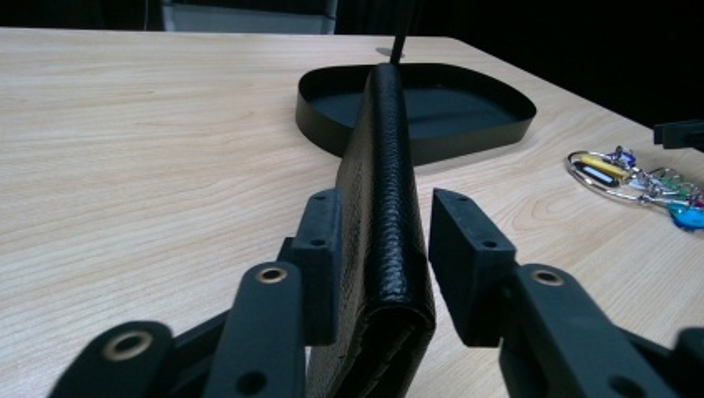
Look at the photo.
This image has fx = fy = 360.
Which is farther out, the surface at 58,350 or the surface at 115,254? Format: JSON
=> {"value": "surface at 115,254"}
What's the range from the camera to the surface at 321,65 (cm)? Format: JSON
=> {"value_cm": 48}
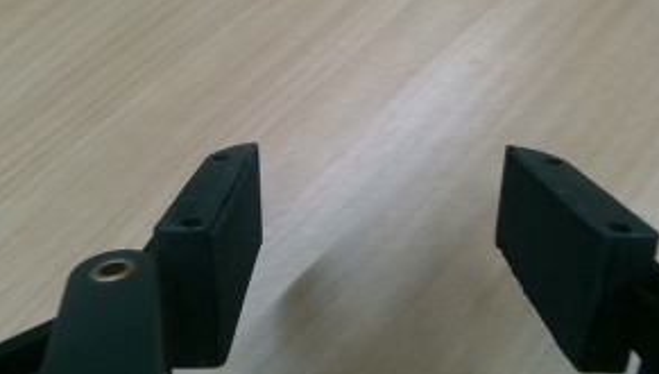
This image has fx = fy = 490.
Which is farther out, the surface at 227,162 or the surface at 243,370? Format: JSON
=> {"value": "surface at 243,370"}
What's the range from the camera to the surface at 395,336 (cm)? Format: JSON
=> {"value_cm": 11}
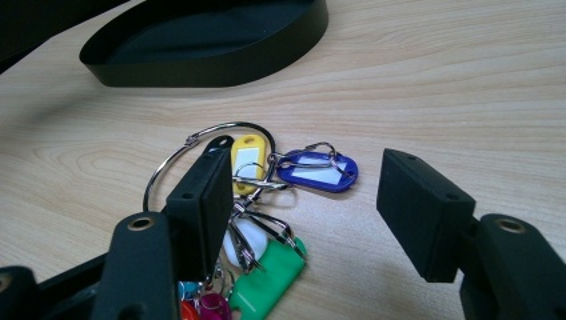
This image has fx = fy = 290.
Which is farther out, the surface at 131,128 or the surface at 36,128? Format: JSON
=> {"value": "surface at 36,128"}
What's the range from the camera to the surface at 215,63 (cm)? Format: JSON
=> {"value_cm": 23}
